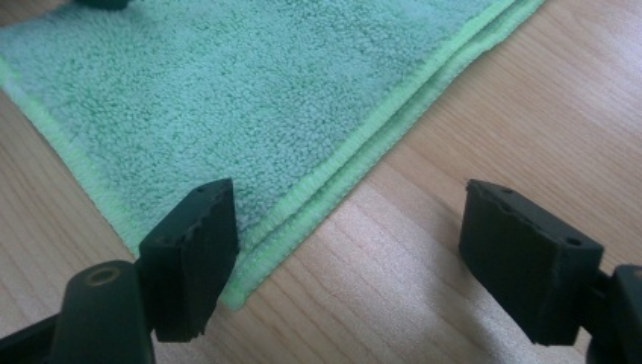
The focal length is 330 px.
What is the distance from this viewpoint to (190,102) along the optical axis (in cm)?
10.7

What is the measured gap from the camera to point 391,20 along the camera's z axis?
117 millimetres

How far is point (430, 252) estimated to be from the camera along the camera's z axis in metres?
0.103

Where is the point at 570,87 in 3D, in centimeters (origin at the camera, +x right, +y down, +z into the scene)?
(9.7, -3.7, 12.7)

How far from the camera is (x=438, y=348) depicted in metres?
0.092

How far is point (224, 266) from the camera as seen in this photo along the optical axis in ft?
0.262

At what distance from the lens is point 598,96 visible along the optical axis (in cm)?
12.6

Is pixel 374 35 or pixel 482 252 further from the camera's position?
pixel 374 35

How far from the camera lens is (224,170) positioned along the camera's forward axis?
0.097 metres

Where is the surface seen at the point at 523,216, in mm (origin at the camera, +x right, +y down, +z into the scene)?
(43, 7, 69)

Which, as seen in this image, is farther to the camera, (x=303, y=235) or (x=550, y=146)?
(x=550, y=146)

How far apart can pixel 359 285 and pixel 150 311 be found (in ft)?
0.192

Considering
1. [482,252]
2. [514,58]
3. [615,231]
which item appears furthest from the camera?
[514,58]

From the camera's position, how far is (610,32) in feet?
0.454

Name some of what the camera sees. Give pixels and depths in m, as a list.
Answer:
- towel (250,82): 0.110 m

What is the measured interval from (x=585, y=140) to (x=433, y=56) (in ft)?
0.211

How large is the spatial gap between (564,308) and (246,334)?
0.078 metres

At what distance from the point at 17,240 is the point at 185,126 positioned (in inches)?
2.67
